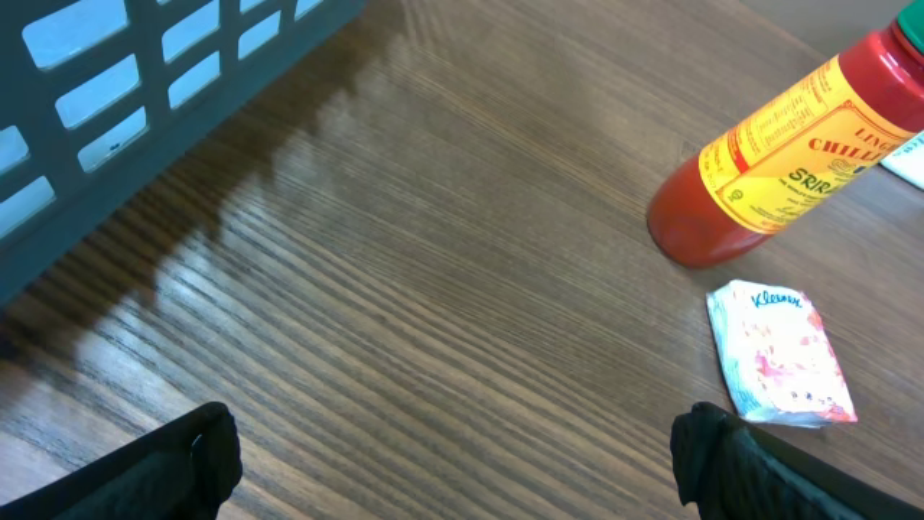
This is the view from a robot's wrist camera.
Okay, the packet at (781,369) versus the bottle: which one's closer to the camera?
The bottle.
Any idea how wide the packet at (781,369) is (cm)?
5.8 centimeters.
